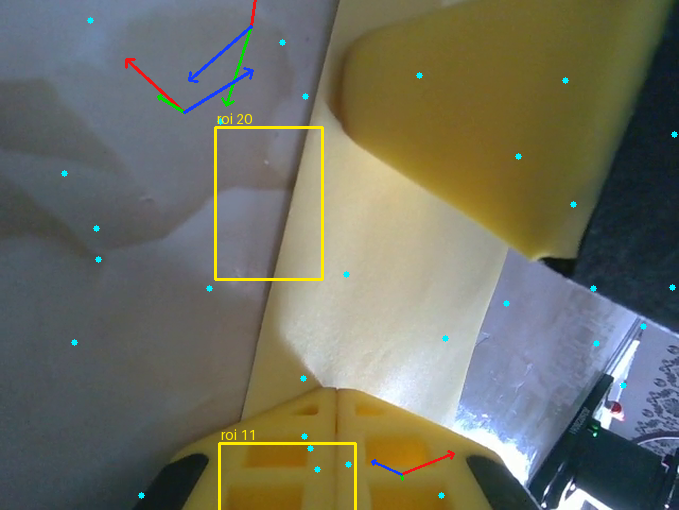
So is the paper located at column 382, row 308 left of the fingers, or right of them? Right
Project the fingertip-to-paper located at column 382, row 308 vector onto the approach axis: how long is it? 0.5 in
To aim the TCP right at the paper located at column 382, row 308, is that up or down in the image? Up
